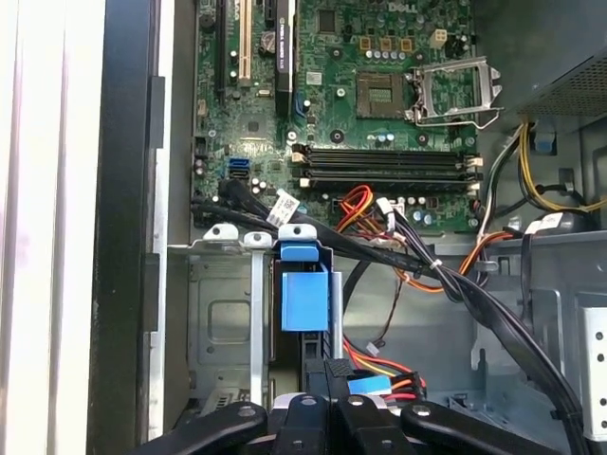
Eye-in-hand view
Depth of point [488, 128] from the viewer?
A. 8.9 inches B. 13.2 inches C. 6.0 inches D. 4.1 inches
B.
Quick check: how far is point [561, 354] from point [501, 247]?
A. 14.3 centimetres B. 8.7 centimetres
B.
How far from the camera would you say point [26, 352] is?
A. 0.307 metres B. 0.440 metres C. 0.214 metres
A.
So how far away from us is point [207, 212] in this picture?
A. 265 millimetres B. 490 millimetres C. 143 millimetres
A.
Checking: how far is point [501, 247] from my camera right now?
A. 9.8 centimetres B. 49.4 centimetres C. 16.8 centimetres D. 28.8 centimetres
D.
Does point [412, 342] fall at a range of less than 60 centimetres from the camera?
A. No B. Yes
B.
